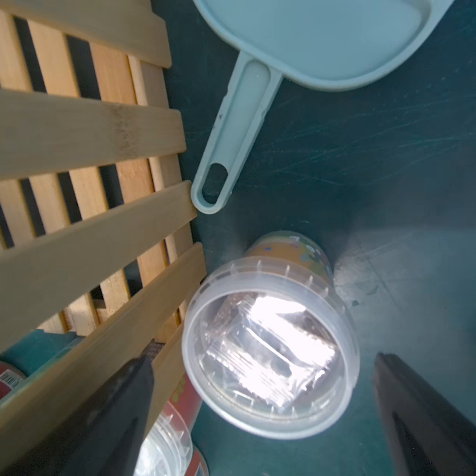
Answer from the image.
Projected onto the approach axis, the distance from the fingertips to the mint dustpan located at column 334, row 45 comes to 78 millimetres.
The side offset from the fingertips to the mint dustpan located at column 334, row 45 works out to 32 millimetres right.
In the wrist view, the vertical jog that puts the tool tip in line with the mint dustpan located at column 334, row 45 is 101 millimetres up.
